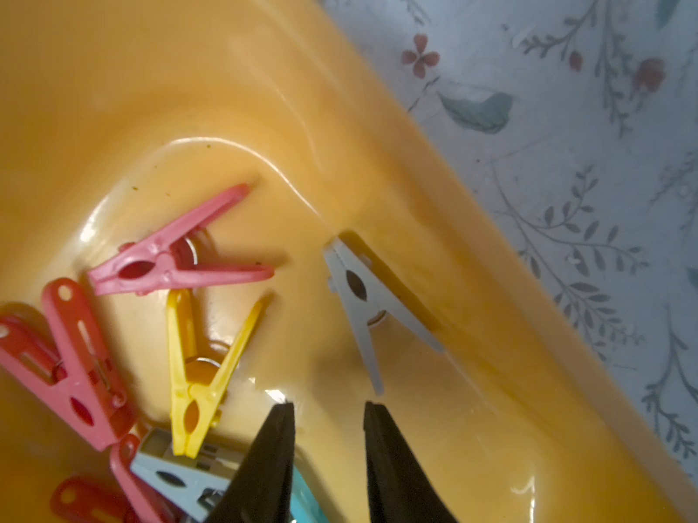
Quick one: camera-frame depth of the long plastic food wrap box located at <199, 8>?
No long plastic food wrap box in view, so I can't say.
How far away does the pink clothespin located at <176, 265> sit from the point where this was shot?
It's 89 mm away.
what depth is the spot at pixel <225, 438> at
It's roughly 114 mm from the lens.
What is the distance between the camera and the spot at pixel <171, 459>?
Roughly 101 mm.
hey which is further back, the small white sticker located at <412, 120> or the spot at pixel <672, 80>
The camera can't see the small white sticker from here.
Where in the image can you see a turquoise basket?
I can't see the turquoise basket here.
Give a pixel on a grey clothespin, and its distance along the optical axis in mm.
<370, 307>, 102 mm
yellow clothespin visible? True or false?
true
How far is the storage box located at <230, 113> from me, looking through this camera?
Close to 94 mm.
